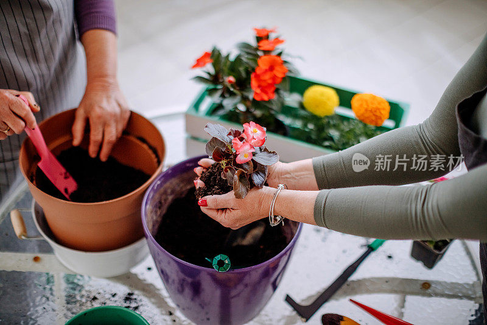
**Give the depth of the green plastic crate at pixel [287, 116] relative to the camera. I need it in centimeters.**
Looks like 126.5 centimeters.

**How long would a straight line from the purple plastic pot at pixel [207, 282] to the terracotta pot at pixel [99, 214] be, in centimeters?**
Somewhere around 21.1 centimeters.

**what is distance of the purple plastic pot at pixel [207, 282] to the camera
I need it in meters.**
The depth is 0.830 meters.

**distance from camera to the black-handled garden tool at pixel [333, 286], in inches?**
Looks like 37.5 inches.

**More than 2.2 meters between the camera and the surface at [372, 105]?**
No

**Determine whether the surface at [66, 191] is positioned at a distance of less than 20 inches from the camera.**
No

